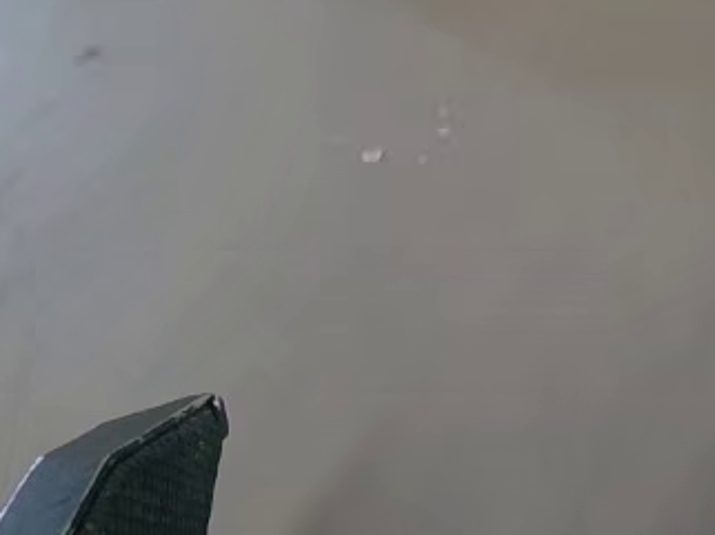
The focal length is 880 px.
Answer this for the image: the point at <567, 427> closer to the camera than the point at <529, 45>? Answer yes or no.

yes

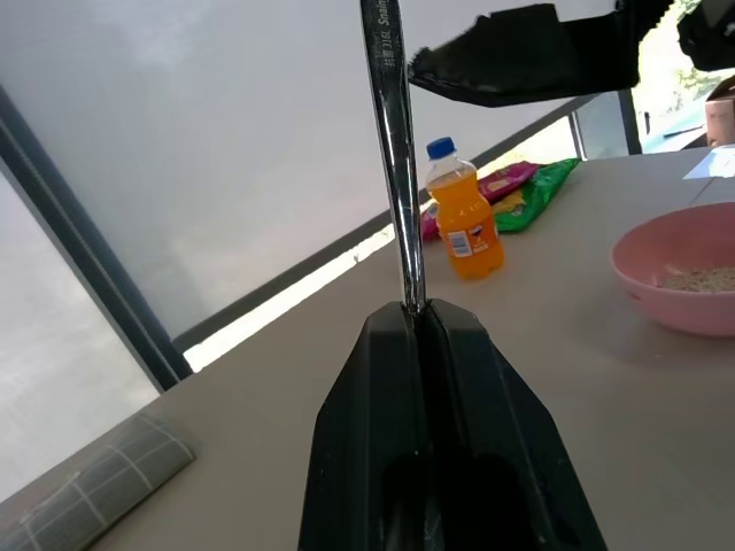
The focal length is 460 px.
Answer this for the image: the point at <225, 358> closer to the camera than the point at <450, 378>? Answer yes or no.

no

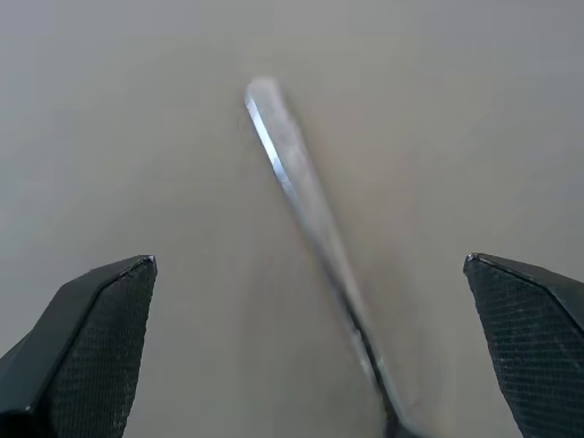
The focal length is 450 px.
Answer this for the image: the point at <210, 160> closer to the camera than the point at <366, 315>? Answer yes or no.

no

